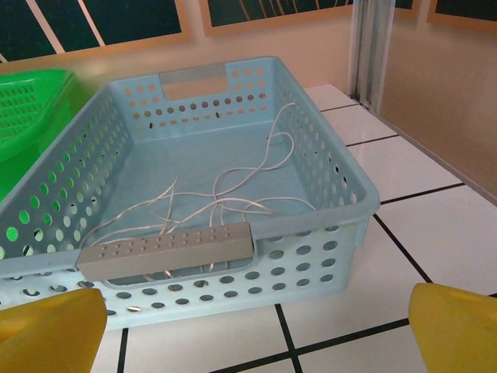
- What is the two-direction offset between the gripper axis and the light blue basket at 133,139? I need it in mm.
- Go 151 millimetres to the left and 46 millimetres down.
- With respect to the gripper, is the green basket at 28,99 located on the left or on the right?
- The answer is left.
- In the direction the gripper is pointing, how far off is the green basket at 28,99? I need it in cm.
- 34.1 centimetres in the pointing direction.
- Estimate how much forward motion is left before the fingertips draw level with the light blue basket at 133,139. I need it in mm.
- Around 315 millimetres forward.
